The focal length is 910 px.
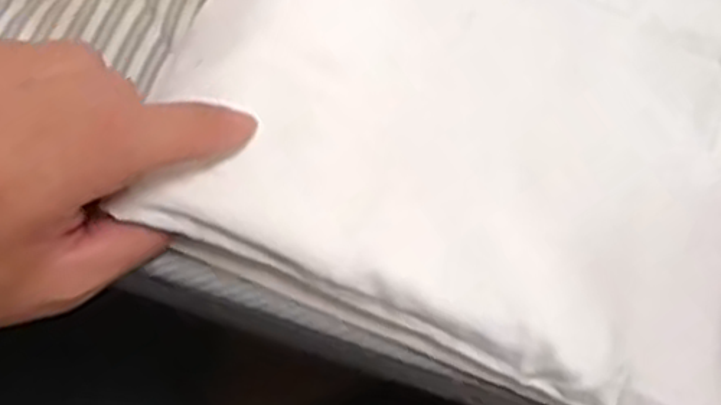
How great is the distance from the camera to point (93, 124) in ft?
1.02

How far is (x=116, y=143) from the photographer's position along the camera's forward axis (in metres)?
0.31

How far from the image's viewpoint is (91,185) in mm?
316

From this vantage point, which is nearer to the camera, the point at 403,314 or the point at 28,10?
the point at 403,314

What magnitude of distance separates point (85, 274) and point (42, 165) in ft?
0.21

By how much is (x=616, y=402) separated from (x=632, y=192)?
0.08 metres

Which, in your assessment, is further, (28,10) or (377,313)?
(28,10)

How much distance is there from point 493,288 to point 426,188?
1.83 inches

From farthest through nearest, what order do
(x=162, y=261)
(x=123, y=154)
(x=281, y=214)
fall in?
(x=162, y=261) → (x=281, y=214) → (x=123, y=154)

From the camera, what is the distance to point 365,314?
35.3cm

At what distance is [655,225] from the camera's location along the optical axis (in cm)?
34.2

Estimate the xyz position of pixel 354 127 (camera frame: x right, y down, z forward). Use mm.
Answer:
(-2, -29, 355)

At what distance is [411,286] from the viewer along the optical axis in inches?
13.36

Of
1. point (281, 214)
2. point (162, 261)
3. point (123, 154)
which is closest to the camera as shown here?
point (123, 154)

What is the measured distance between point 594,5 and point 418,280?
138 mm

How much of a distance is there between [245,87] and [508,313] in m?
0.13

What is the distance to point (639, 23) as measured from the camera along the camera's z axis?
1.200 feet

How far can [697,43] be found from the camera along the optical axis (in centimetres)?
35.9

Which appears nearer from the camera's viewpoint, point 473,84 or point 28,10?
point 473,84

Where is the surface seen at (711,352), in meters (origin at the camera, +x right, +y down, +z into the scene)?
(0.127, 0.055, 0.324)

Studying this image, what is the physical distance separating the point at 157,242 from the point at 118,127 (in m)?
0.07

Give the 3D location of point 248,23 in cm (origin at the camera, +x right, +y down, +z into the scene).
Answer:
(-4.4, -7.1, 36.3)

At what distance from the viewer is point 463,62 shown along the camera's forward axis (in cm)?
36.6
